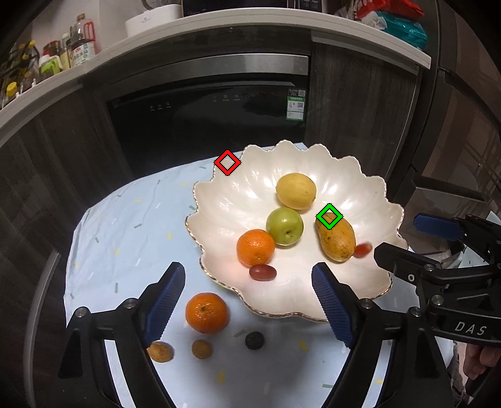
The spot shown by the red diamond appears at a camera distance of 291 mm.
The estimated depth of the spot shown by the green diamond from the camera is 245 mm.
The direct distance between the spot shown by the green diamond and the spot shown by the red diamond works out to 170 mm.
